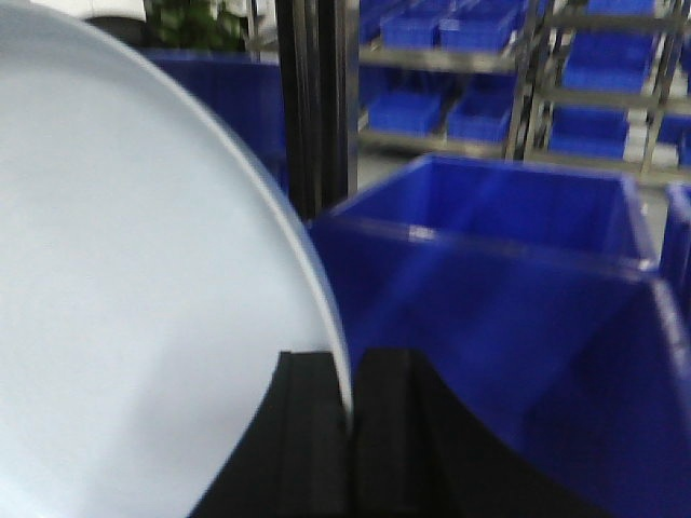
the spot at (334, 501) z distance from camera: 7.7cm
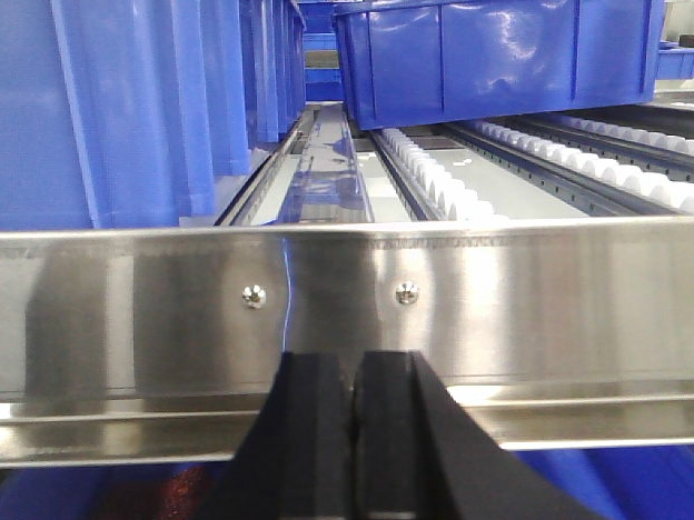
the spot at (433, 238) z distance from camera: 20.8cm
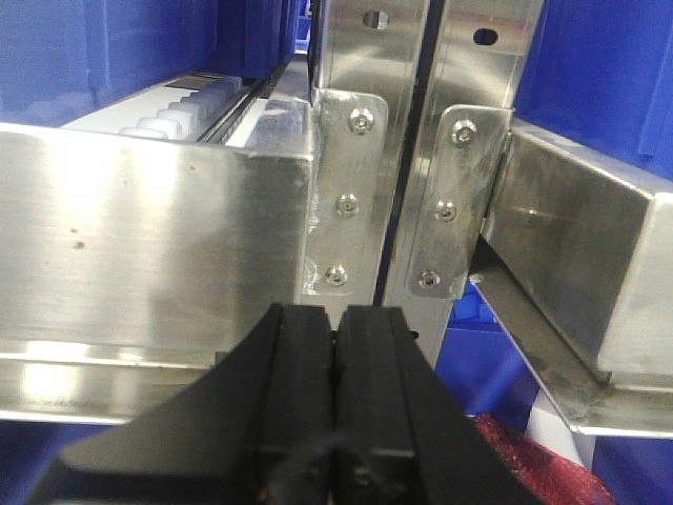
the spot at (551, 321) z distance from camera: 26.2cm
